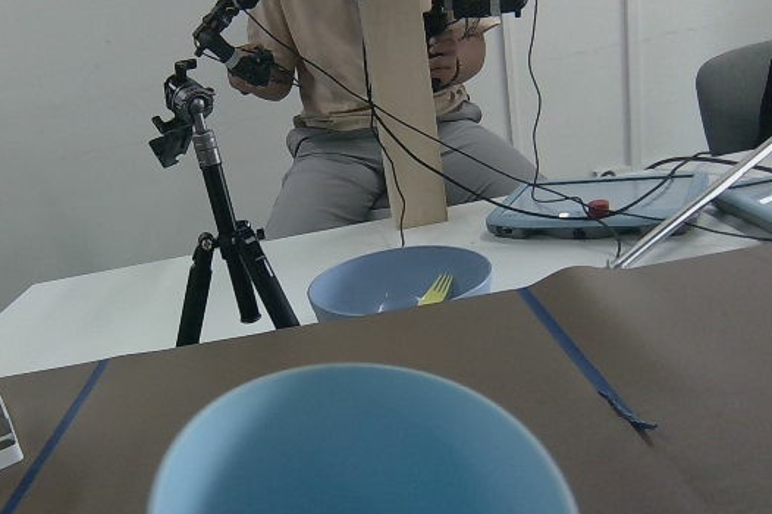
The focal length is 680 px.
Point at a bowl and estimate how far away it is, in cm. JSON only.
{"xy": [385, 281], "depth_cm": 80.5}
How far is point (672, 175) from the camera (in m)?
1.082
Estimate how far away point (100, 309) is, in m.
1.122
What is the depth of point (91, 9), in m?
2.241
